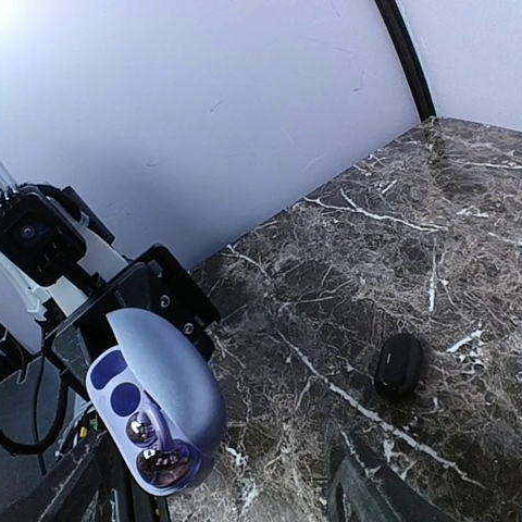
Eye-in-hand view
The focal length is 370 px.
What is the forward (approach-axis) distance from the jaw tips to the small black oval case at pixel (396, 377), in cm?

14.5

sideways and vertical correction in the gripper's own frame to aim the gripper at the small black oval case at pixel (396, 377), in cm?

right 14.6, then down 11.7

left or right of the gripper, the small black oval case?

right

